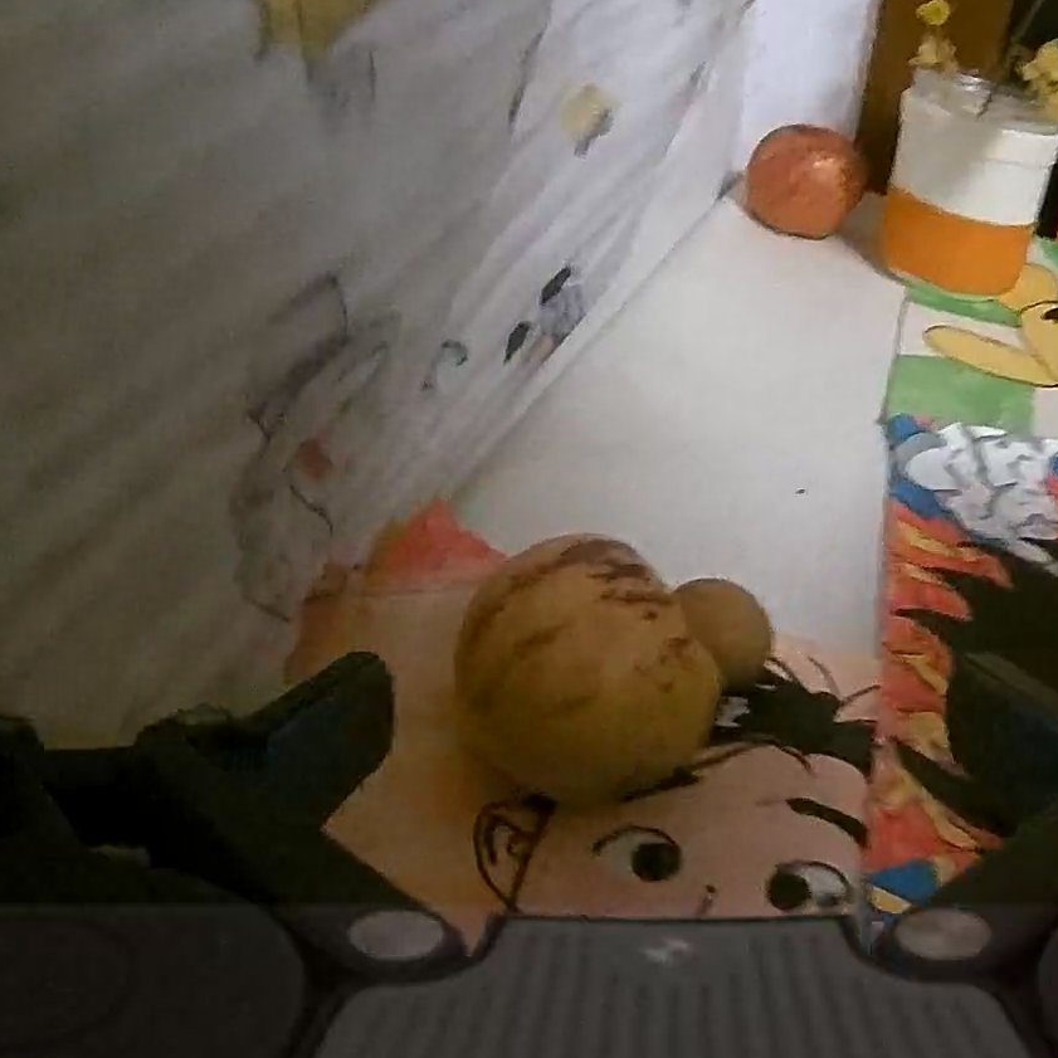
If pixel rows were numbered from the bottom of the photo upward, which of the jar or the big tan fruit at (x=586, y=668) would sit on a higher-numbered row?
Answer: The jar.
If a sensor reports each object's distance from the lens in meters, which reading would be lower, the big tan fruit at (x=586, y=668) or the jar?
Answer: The big tan fruit.
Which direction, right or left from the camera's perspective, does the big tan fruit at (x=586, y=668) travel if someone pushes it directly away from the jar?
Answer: Left.
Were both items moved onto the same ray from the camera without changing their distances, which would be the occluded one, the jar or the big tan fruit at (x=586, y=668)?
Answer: The jar.
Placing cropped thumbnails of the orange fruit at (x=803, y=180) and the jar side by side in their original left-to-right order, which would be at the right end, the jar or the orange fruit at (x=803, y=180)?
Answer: The jar.
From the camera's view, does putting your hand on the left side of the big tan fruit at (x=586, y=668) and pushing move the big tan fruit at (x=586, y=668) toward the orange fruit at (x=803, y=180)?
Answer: Yes.
